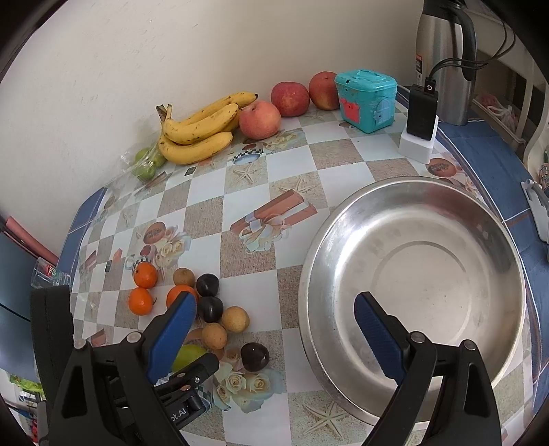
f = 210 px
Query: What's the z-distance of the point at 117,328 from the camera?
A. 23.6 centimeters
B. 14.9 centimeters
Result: A
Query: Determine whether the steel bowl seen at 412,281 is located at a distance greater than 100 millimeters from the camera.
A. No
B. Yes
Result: B
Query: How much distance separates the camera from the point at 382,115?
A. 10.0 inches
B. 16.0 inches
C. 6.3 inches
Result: A
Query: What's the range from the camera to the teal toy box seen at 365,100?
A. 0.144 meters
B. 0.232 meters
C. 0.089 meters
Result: B
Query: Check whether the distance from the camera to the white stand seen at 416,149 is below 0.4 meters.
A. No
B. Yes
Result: B
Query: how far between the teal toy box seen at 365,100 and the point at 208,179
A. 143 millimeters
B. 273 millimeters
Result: B
